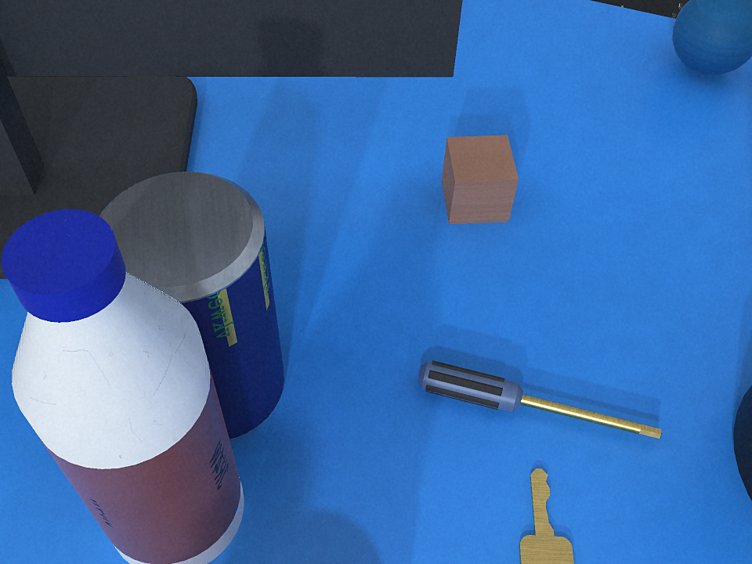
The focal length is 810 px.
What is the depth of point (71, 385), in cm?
23.6
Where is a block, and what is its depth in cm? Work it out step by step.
Location: (479, 179)
Opposite edges: (478, 136), (481, 222)
Apparent size = sqrt((481 - 478)**2 + (222 - 136)**2) = 86 px
Real size ~ 5.0 cm
Distance from the camera = focal length * real size / apparent size = 810 * 5.0 / 86 = 47.1 cm
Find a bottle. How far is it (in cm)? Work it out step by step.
Location: (121, 393)
Opposite edges: (25, 415), (209, 365)
Apparent size = sqrt((209 - 25)**2 + (415 - 365)**2) = 191 px
Real size ~ 5.8 cm
Distance from the camera = focal length * real size / apparent size = 810 * 5.8 / 191 = 24.6 cm
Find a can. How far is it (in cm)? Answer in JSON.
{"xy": [211, 277], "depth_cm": 29.4}
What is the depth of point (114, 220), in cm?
30.9
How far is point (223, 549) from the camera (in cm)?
35.5
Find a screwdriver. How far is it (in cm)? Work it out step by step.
Location: (508, 395)
Opposite edges: (419, 373), (661, 434)
Apparent size = sqrt((661 - 419)**2 + (434 - 373)**2) = 250 px
Real size ~ 11.8 cm
Distance from the camera = focal length * real size / apparent size = 810 * 11.8 / 250 = 38.2 cm
